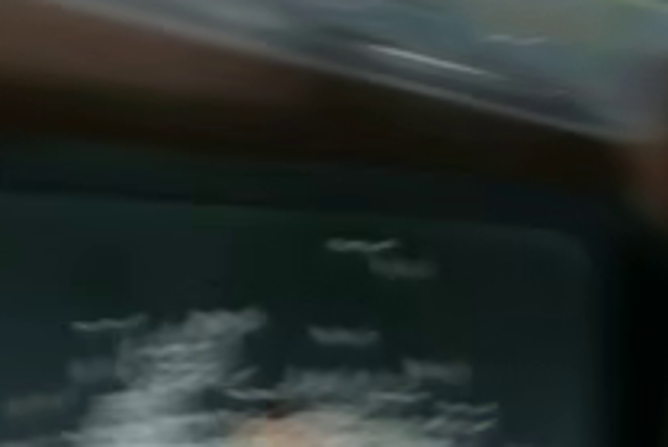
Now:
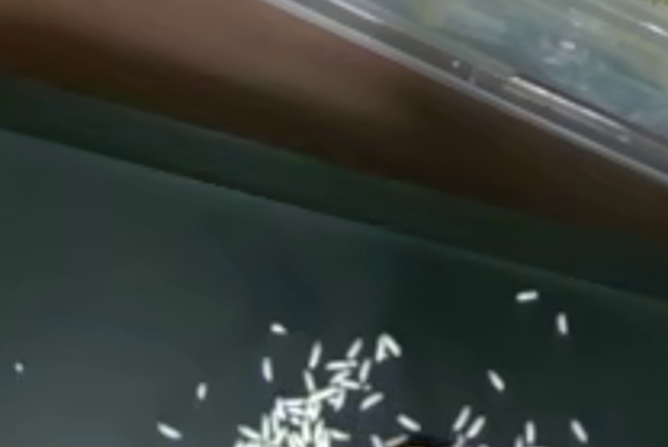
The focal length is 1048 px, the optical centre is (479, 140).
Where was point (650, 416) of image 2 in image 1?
[505, 341]
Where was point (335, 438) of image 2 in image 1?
[178, 423]
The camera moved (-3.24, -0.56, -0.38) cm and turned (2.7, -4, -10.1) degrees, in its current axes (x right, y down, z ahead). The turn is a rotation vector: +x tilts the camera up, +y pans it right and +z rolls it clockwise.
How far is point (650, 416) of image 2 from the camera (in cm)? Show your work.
Match in image 1: (505, 341)
Lens distortion: small
Corrected for the turn = (505, 341) rotated by (-2.7, 4, 10.1) degrees = (538, 401)
Parallax in x = 538 − 650 = -112 px
Pixels from centre = 538 − 479 = 59 px
Depth = (focal length × move right − pixels from centre × move ahead) ÷ parallax = (1048 × (-3.24) − 59 × (-0.38)) ÷ (-112) = (-3395.52 − (-22.42)) ÷ (-112) = -3373.1 ÷ (-112) = 30.1 cm
